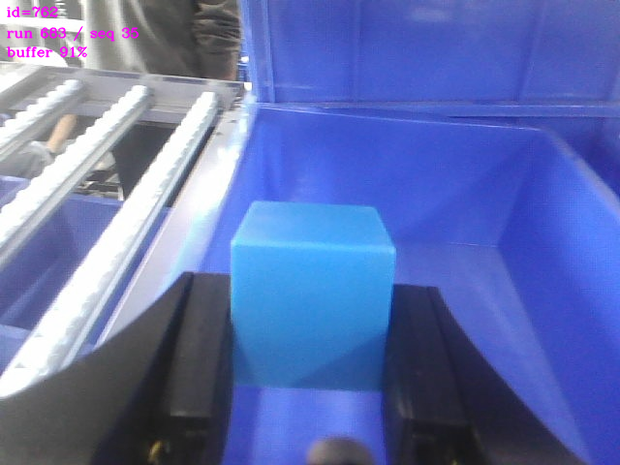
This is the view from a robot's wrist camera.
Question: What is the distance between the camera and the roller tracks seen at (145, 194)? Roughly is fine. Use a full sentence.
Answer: The distance from the camera to the roller tracks seen at (145, 194) is 28 inches.

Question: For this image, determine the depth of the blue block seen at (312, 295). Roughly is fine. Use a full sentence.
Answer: From the viewpoint of this photo, the blue block seen at (312, 295) is 4 inches away.

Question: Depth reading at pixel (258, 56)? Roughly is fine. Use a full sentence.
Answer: From the viewpoint of this photo, pixel (258, 56) is 22 inches away.

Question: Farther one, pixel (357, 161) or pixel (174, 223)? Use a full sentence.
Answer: From the camera's viewpoint, the farther of pixel (357, 161) and pixel (174, 223) is pixel (357, 161).

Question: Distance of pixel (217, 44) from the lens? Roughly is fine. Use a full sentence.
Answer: From where the picture was taken, pixel (217, 44) is about 41 inches away.

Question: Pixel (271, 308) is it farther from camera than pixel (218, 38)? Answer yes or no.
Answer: No

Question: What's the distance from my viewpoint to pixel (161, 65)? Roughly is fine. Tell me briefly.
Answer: The range from the camera to pixel (161, 65) is 43 inches.

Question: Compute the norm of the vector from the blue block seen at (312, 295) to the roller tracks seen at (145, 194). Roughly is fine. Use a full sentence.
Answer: As the crow flies, the blue block seen at (312, 295) to the roller tracks seen at (145, 194) is 26 inches.

